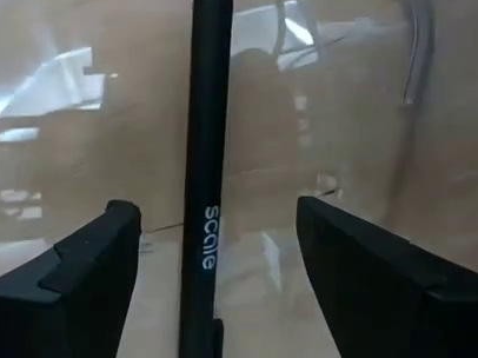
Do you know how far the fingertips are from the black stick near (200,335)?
Right now, the black stick near (200,335) is 0.034 m from the gripper tips.
